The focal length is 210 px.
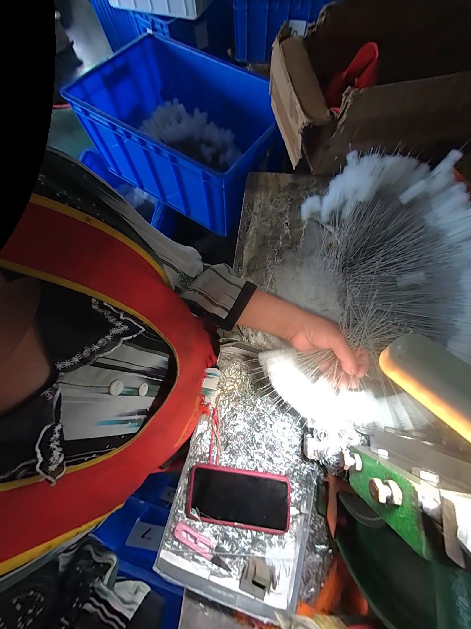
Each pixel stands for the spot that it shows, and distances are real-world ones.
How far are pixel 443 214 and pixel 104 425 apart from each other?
1.924 feet

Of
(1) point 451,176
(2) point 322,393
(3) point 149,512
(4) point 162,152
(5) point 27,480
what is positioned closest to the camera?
(5) point 27,480

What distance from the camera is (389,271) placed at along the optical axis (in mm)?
406

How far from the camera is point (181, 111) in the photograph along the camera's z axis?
72.4cm

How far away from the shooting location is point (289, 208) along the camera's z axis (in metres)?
0.53

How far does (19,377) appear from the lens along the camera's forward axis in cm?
14.0

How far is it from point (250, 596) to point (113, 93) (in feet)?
4.37

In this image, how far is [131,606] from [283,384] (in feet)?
0.94

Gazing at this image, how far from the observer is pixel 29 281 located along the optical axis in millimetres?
149

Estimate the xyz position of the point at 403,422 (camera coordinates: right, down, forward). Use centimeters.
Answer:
(20.8, 13.3, 26.6)

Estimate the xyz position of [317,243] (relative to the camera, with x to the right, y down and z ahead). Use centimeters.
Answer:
(18.9, -16.3, 49.2)

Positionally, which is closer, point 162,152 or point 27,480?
point 27,480

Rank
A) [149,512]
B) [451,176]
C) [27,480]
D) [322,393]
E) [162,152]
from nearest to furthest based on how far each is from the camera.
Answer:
[27,480] < [322,393] < [451,176] < [162,152] < [149,512]

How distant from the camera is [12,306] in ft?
0.47

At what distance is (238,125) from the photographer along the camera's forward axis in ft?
2.55

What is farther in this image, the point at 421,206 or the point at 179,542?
the point at 421,206

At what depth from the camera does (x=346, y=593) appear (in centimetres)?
30.7

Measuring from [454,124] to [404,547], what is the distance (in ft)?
2.33

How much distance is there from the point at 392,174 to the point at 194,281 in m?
0.42

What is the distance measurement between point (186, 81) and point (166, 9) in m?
0.95

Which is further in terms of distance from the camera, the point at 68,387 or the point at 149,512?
the point at 149,512

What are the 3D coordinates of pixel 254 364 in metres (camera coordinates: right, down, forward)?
(0.037, 0.097, 0.419)

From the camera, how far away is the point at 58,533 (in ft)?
0.59
